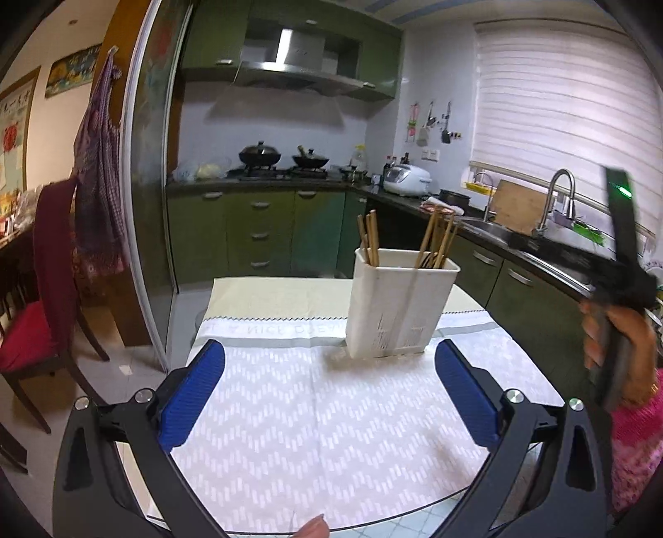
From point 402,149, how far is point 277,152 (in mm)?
1076

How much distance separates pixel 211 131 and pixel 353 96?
1.335 m

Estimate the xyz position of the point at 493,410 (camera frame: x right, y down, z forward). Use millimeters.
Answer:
(53, 45, 61)

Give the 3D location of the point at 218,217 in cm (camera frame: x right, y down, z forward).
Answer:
(-73.4, -36.8, 156.0)

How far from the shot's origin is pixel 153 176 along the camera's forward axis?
1.082m

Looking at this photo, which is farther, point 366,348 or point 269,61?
point 269,61

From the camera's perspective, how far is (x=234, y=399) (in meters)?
0.280

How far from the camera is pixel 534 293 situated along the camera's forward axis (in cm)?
70.8

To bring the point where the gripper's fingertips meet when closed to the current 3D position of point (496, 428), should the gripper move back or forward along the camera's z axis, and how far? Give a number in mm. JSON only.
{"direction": "back", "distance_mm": 74}

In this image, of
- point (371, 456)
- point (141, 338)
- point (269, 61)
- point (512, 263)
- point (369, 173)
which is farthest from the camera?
point (369, 173)

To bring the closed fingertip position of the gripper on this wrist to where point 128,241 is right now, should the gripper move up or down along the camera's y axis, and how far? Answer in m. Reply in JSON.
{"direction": "up", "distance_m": 0.153}

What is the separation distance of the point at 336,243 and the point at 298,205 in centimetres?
46.8

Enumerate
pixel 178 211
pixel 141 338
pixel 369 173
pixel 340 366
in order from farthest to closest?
1. pixel 369 173
2. pixel 178 211
3. pixel 141 338
4. pixel 340 366

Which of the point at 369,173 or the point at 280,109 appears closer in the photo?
the point at 280,109

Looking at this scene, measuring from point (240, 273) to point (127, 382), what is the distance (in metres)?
1.134

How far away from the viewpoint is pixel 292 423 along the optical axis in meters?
0.263

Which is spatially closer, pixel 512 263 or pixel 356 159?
pixel 512 263

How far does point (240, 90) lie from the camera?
163.5cm

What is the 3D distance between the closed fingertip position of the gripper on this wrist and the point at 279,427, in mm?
201

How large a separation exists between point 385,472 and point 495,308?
91.4cm

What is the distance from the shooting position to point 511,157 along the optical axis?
1189 millimetres

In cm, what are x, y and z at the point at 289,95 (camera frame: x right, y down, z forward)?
(-35.2, -154.4, 182.5)

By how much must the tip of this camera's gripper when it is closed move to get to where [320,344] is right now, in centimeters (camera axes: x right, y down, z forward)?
(-1.4, 8.1, 26.8)

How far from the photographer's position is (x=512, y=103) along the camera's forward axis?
1.051 meters

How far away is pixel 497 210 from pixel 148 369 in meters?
2.181

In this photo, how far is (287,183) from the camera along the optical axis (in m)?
1.658

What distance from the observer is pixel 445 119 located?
5.034 ft
